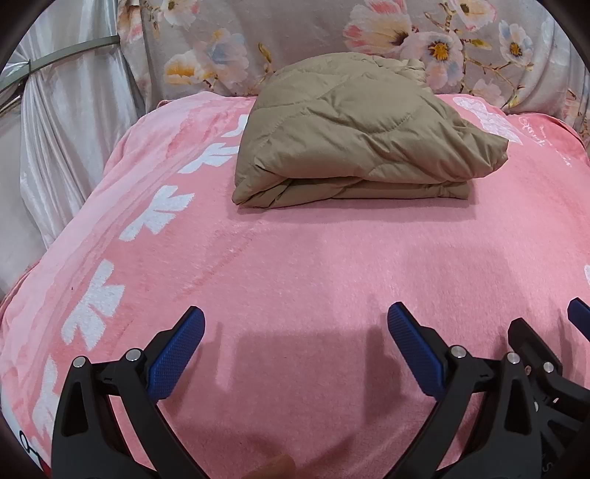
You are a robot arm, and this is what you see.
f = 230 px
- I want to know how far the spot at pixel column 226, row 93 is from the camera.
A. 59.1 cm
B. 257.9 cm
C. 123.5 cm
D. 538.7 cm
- A
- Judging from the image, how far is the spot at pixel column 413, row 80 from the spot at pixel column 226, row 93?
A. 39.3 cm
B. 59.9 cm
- B
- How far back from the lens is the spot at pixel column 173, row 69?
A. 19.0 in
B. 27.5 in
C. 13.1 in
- A
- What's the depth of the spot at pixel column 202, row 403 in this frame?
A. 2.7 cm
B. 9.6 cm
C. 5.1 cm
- B
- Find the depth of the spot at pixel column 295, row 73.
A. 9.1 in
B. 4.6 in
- A
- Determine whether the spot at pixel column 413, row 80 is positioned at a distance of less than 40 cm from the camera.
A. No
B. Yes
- B
